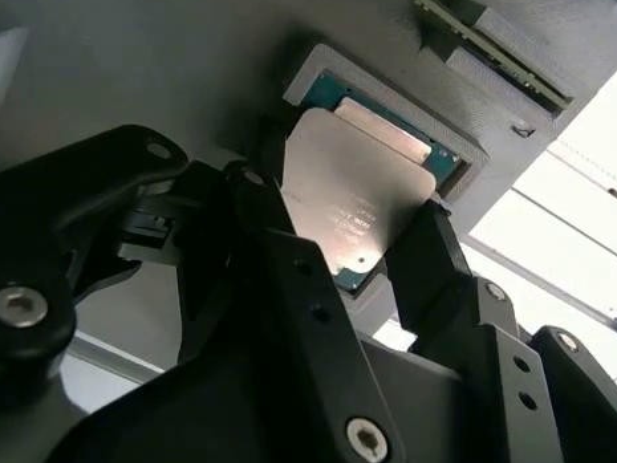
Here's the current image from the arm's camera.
The holder seen at (409, 106) and the surface at (526, 48) are 3.2 cm apart.
Seen from the camera, the cpu seen at (348, 194) lies at a depth of 14.3 cm.
A straight line from the surface at (28, 309) to the cpu seen at (348, 194) would be 9.3 cm long.
Between the surface at (434, 459) and the holder seen at (409, 106), the one more in the foreground is the surface at (434, 459).
